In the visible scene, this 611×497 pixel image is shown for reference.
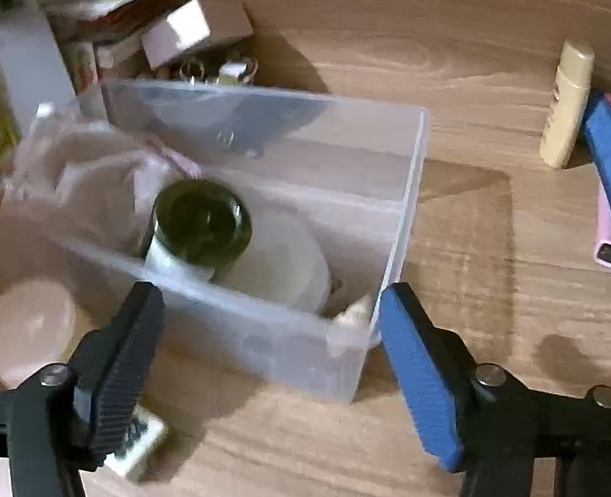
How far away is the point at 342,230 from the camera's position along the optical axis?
277 millimetres

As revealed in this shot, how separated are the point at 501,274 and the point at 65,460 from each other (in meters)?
0.244

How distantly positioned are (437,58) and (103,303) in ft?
1.022

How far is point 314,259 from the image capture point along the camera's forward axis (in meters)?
0.201

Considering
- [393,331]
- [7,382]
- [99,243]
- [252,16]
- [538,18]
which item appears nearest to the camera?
[393,331]

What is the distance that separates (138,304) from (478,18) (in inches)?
12.72

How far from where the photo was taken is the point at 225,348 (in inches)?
7.63

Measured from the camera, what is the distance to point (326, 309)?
230 millimetres

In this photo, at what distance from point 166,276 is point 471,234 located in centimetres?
19.5

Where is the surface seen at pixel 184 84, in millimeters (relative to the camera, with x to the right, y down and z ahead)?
(-86, -116, 280)

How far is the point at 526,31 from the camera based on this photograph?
0.905 ft

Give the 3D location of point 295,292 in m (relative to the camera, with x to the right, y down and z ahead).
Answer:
(-0.004, 0.020, 0.193)

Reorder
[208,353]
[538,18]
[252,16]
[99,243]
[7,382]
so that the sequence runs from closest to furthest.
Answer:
[7,382], [99,243], [208,353], [538,18], [252,16]

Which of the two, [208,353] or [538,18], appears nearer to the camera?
[208,353]

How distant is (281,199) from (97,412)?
0.243m

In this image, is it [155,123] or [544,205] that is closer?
[544,205]

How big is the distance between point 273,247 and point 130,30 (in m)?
0.240

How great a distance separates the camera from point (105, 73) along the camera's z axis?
308 millimetres

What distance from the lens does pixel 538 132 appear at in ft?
1.089

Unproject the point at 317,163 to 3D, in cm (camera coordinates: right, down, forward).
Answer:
(0.8, -6.0, 29.5)

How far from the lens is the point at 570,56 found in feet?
0.786

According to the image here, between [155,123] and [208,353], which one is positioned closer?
[208,353]

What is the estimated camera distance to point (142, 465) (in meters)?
0.164
